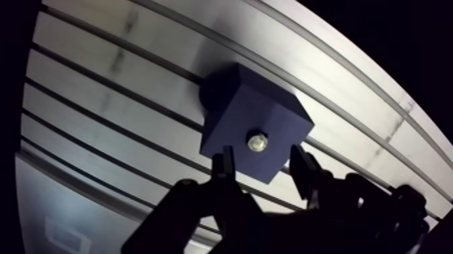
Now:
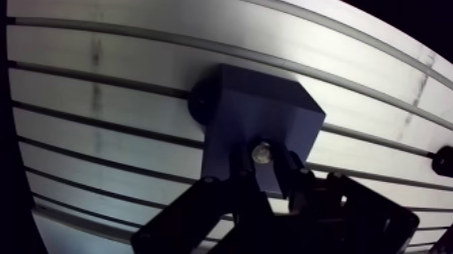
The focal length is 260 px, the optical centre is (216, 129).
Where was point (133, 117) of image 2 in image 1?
[146, 87]
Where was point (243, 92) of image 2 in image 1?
[256, 90]
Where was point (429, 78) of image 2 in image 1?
[404, 122]
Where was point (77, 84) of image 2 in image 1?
[104, 45]
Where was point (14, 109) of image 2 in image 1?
[31, 50]
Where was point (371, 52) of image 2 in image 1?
[361, 87]
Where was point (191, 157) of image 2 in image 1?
[189, 137]
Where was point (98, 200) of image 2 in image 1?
[86, 156]
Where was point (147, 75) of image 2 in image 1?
[171, 54]
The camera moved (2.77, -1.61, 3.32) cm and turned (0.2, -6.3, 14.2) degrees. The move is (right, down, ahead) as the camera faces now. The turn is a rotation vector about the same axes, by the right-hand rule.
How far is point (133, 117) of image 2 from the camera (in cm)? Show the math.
Same point in image 1: (146, 87)
Lens distortion: small
Without the rotation = (146, 87) rotated by (-0.2, 6.3, -14.2) degrees = (168, 103)
Shift in x = 168 − 133 = 35 px
Pixels from centre = 168 − 216 = -48 px
Depth = (focal length × move right − pixels from centre × move ahead) ÷ shift = (260 × 2.77 − (-48) × 3.32) ÷ 35 = (720.2 − (-159.36)) ÷ 35 = 879.56 ÷ 35 = 25.1 cm
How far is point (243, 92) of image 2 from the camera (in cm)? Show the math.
Same point in image 1: (256, 90)
Lens distortion: small
Without the rotation = (256, 90) rotated by (-0.2, 6.3, -14.2) degrees = (275, 78)
Shift in x = 275 − 243 = 32 px
Pixels from centre = 275 − 216 = 59 px
Depth = (focal length × move right − pixels from centre × move ahead) ÷ shift = (260 × 2.77 − 59 × 3.32) ÷ 32 = (720.2 − 195.88) ÷ 32 = 524.32 ÷ 32 = 16.4 cm
